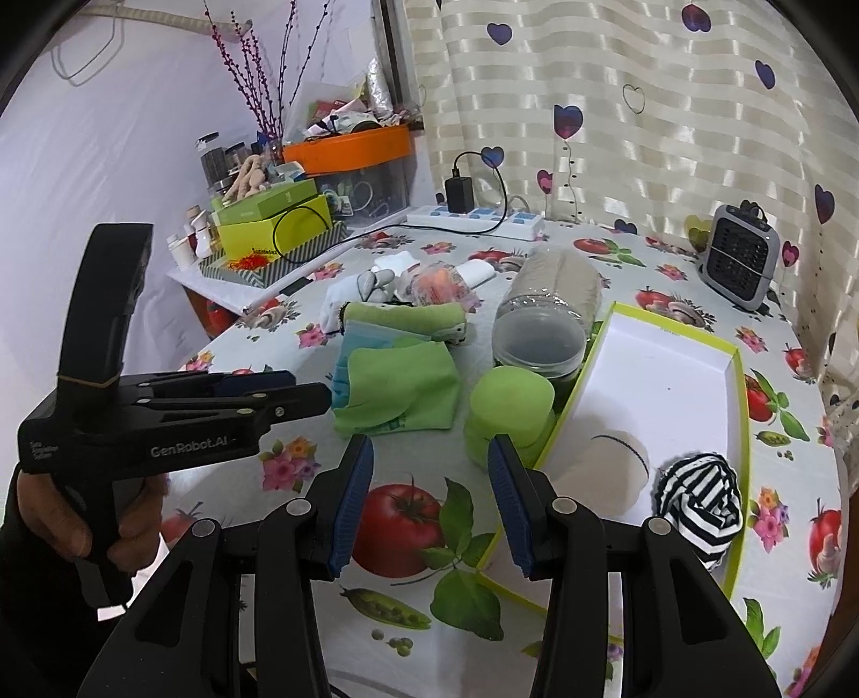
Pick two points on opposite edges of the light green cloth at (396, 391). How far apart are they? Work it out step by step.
Actual size ~ 6.3 cm
Edge pixels: (393, 348), (399, 430)
Size in the image = sqrt((399 - 393)**2 + (430 - 348)**2) = 82 px
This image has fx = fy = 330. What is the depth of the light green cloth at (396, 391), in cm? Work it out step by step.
Depth = focal length * actual size / size in the image = 330 * 6.3 / 82 = 25.4 cm
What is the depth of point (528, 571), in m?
0.066
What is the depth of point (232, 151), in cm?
82.2
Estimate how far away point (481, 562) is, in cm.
14.2
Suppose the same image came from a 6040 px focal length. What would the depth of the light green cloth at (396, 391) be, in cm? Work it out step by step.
Depth = focal length * actual size / size in the image = 6040 * 6.3 / 82 = 464.0 cm
